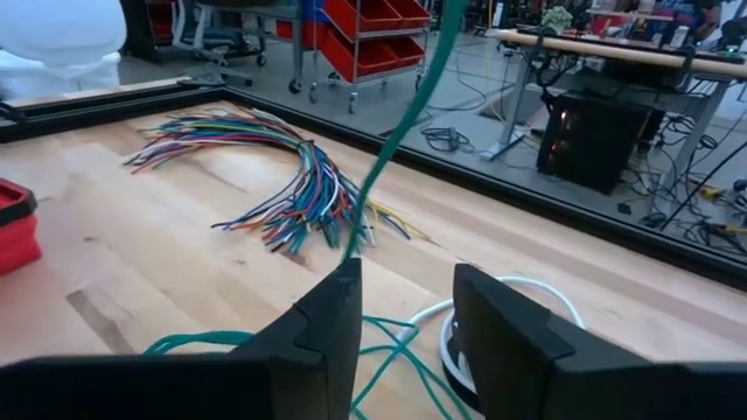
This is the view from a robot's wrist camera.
[request] How far is the red box at column 19, row 246 displaced sideways from the gripper fingers?
[reply] left: 270 millimeters
[request] how much further forward from the fingertips to the red box at column 19, row 246
[reply] around 150 millimeters
